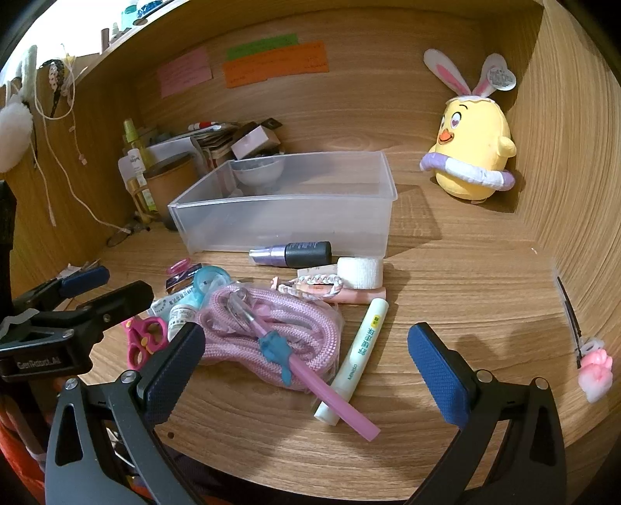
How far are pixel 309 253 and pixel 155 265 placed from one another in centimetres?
22.8

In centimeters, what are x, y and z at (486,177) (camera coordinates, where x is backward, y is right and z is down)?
(-23.5, 23.6, -10.5)

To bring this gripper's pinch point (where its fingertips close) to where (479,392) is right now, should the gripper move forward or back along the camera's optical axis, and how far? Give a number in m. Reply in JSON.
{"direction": "back", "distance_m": 0.075}

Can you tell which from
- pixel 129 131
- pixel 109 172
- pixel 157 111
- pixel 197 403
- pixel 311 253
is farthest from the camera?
pixel 157 111

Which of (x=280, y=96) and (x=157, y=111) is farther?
(x=157, y=111)

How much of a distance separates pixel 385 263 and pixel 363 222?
0.051 m

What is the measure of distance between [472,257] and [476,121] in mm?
197

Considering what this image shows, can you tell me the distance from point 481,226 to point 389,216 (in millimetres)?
174

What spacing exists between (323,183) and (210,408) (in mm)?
330

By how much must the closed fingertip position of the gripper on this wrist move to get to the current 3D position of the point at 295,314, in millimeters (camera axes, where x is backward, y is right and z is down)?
(-50, -9, 6)

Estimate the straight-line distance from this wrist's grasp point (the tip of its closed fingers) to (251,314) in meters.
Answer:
0.058

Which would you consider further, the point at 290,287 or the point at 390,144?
the point at 390,144

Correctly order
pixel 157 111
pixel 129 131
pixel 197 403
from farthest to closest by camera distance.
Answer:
pixel 157 111 > pixel 129 131 > pixel 197 403

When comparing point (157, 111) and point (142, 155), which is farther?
point (157, 111)

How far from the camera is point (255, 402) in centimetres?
14.5

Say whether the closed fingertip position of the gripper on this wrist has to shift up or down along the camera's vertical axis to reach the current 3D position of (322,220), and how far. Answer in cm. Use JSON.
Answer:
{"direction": "up", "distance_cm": 7.3}

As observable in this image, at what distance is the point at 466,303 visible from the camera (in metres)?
0.181

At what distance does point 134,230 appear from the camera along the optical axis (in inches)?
15.44

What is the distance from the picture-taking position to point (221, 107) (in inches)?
16.17

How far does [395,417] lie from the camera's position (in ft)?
0.403

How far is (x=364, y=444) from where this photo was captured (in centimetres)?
11.2

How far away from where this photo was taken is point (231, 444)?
119 mm

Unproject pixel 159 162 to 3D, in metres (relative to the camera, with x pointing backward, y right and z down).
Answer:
(-0.329, -0.248, -0.161)

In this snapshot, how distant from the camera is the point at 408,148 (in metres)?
0.403

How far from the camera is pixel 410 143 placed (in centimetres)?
39.6

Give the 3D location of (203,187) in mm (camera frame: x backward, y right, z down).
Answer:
(-311, -147, -101)

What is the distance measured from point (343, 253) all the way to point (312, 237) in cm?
3.8
